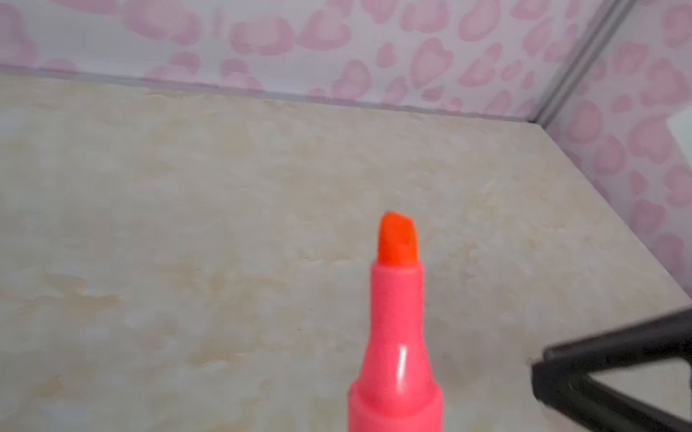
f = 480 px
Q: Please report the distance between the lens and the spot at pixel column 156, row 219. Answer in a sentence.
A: It's about 41.1 centimeters away.
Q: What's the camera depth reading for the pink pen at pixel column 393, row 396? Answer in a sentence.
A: The depth is 6.8 centimeters.
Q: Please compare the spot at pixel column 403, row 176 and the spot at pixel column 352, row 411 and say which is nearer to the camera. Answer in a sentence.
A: It's the spot at pixel column 352, row 411.
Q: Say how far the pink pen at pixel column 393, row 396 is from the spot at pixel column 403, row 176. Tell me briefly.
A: 52.0 centimeters
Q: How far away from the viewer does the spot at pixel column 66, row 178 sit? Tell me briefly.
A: Around 40.8 centimeters.
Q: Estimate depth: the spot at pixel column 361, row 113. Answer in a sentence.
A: The depth is 64.2 centimeters.
